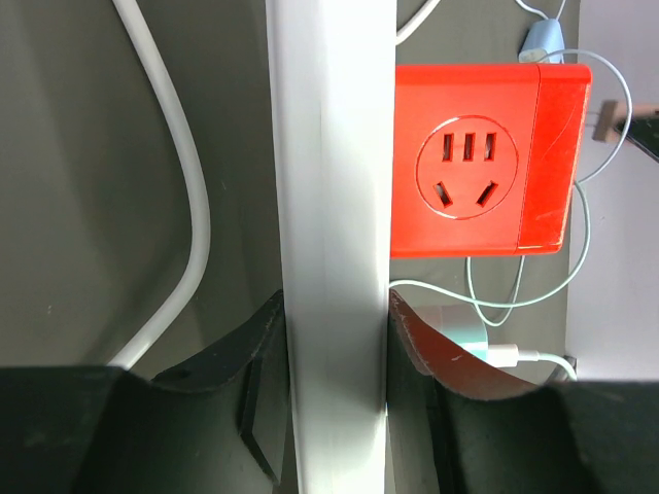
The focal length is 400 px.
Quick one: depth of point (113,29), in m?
Its depth is about 0.14 meters.

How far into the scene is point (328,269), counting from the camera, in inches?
Looks like 4 inches.

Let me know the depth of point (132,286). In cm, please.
Roughly 15 centimeters.

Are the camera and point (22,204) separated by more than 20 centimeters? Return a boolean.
false

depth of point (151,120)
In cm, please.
I'd say 15 centimeters.

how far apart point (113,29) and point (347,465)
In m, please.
It's about 0.17 meters.

